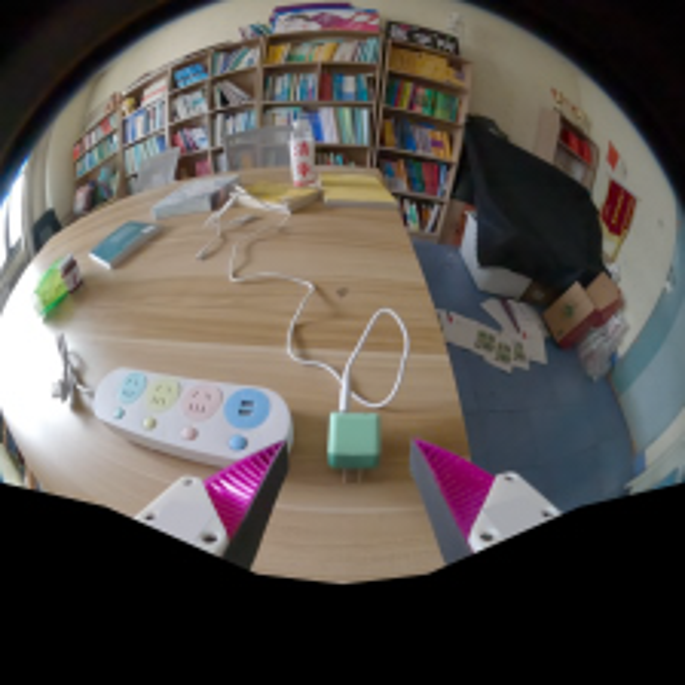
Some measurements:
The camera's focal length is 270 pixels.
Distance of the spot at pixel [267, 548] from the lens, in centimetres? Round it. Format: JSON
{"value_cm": 16}

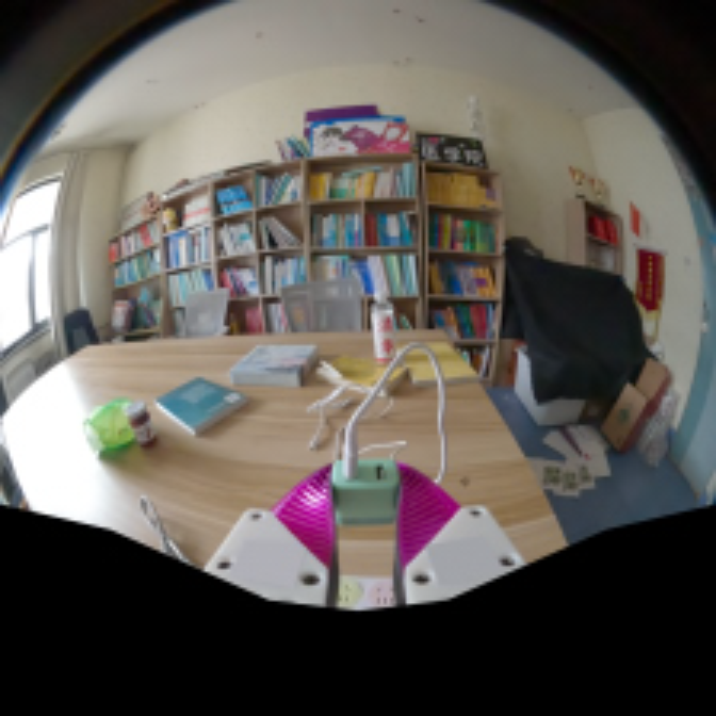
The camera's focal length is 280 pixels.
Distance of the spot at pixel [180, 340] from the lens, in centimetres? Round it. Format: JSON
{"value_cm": 122}

